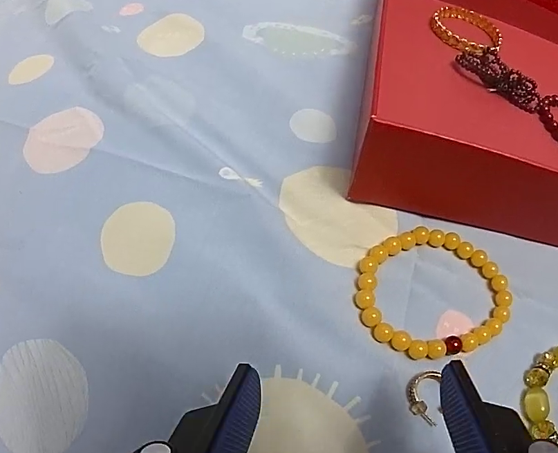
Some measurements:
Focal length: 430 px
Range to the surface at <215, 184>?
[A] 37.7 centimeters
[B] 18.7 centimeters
B
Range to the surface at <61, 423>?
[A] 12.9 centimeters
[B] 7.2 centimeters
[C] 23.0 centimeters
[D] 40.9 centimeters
A
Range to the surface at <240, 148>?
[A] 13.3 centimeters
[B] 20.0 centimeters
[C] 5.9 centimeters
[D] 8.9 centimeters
B
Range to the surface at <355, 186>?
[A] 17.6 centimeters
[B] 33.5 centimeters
A
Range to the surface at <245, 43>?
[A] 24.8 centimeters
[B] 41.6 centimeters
A
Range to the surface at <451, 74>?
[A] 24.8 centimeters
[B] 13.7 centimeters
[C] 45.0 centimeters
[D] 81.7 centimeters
A
